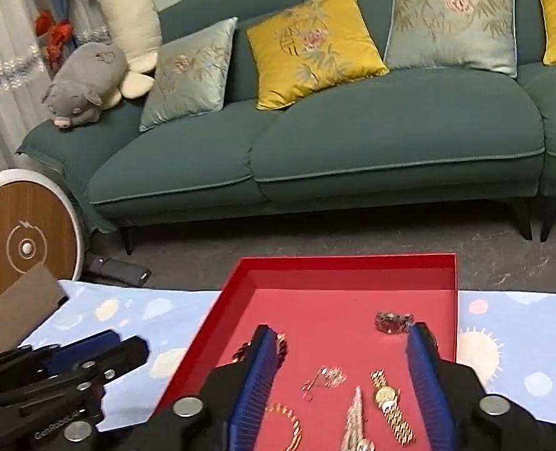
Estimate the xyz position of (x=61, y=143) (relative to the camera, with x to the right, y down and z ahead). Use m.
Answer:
(-0.821, -0.302, 1.257)

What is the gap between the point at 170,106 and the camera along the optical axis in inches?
54.22

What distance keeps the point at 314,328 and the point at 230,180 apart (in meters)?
0.68

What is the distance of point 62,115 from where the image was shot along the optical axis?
1.23m

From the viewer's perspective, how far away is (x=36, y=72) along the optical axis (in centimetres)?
140.4

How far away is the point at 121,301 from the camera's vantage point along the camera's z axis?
53.7 cm

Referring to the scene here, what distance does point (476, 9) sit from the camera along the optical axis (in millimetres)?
889

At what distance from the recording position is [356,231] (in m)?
1.17

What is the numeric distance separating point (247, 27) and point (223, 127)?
525 mm

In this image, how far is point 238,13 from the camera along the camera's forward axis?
1.42m

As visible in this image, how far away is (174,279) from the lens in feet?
4.17

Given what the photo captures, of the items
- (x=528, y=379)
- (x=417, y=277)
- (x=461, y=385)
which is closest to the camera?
(x=461, y=385)

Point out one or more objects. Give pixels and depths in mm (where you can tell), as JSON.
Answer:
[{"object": "small silver brooch", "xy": [324, 378], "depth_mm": 330}, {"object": "gold chain bracelet", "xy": [284, 435]}, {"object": "round wooden-faced machine", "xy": [23, 248], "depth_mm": 1097}, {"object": "red tray", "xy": [340, 277], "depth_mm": 406}, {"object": "gold watch", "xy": [392, 406], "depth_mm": 279}, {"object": "green sofa", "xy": [402, 139], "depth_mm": 793}]

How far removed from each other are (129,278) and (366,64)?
1076mm

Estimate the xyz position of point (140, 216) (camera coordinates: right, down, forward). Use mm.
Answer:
(-472, -32, 1257)

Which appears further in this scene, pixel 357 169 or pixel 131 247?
pixel 131 247

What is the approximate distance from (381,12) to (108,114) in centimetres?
108.9

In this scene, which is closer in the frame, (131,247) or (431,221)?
(431,221)
